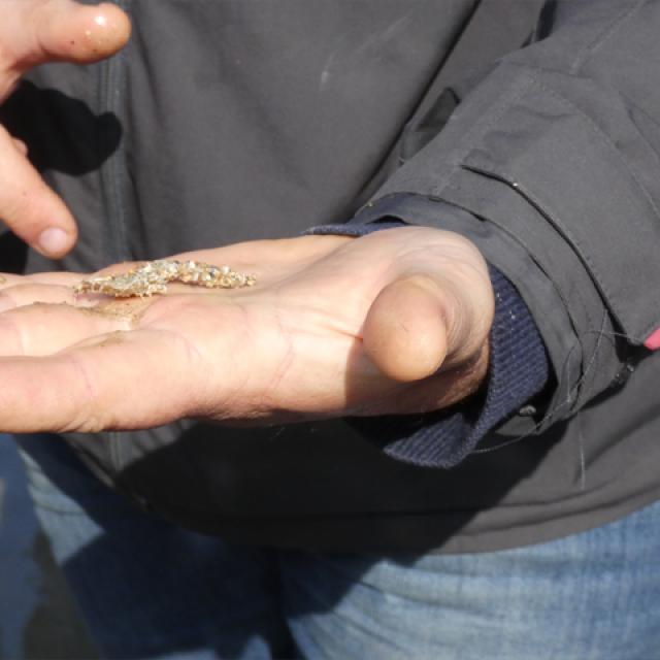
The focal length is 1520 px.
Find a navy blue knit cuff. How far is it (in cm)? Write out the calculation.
Position in the image: (487, 404)
Edge pixels: (446, 466), (491, 266)
Size in the image = √((491 - 446)² + (466 - 266)²) = 205 px
True size ≈ 6.2 cm
Depth = focal length × true size / size in the image = 1520 × 6.2 / 205 = 46.0 cm
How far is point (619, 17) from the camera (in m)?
0.48
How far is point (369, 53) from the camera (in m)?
0.52
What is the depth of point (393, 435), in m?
0.47
